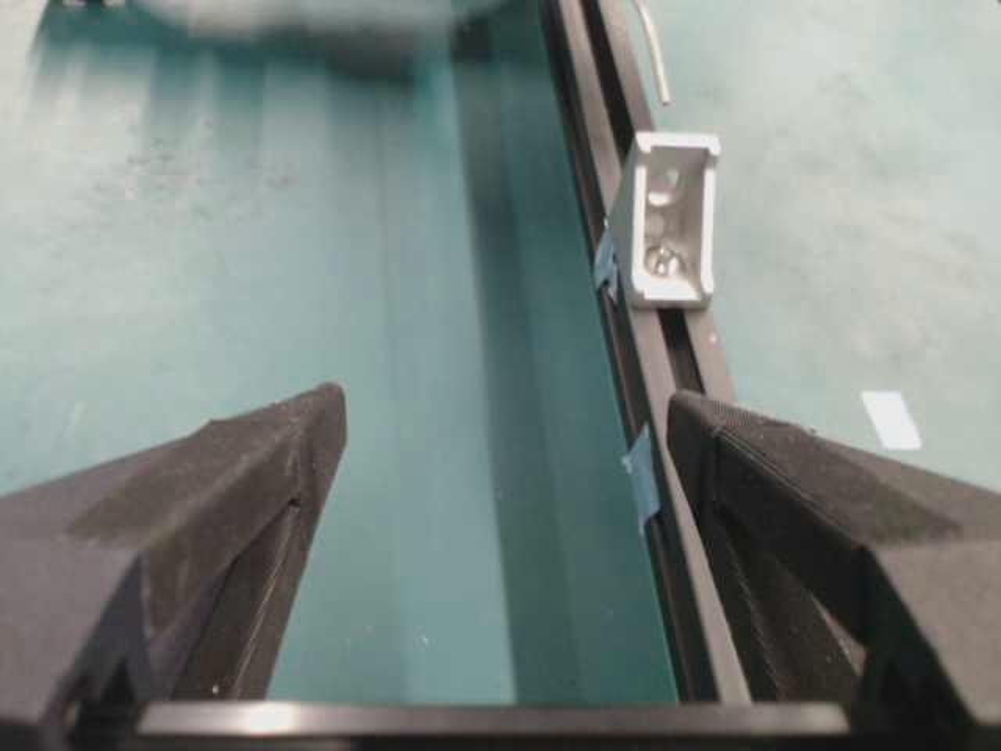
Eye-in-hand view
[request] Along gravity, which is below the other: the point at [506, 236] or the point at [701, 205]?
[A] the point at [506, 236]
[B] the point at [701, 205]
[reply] A
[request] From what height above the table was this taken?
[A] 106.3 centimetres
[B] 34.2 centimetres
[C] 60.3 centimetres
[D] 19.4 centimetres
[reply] D
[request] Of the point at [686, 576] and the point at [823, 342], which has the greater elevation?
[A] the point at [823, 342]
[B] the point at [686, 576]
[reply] B
